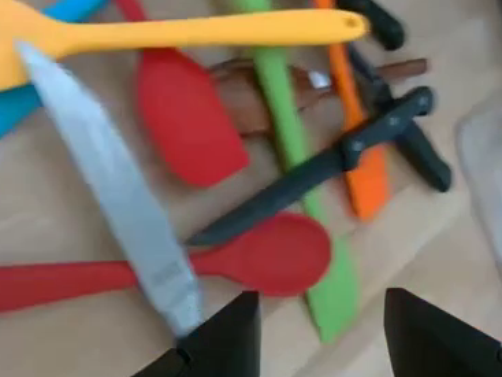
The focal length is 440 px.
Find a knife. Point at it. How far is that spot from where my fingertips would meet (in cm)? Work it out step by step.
Where the fingertips would meet: pixel (319, 304), depth ≈ 11.0 cm
Knife: pixel (118, 209), depth ≈ 18.1 cm
Forward = object depth − fingertip depth = 18.1 − 11.0 = 7.1 cm
Right of the fingertips ≈ -7.6 cm
Down from the fingertips ≈ -2.6 cm
Total distance = √(forward² + right² + down²) = √(7.1² + (-7.6)² + (-2.6)²) = 10.7 cm
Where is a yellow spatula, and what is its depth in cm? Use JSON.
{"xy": [43, 37], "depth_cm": 16.7}
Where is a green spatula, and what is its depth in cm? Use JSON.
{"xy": [283, 114], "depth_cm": 22.4}
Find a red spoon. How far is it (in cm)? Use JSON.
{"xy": [97, 270], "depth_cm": 17.8}
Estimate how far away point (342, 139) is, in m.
0.255
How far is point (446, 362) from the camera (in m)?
0.074
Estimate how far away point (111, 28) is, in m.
0.176
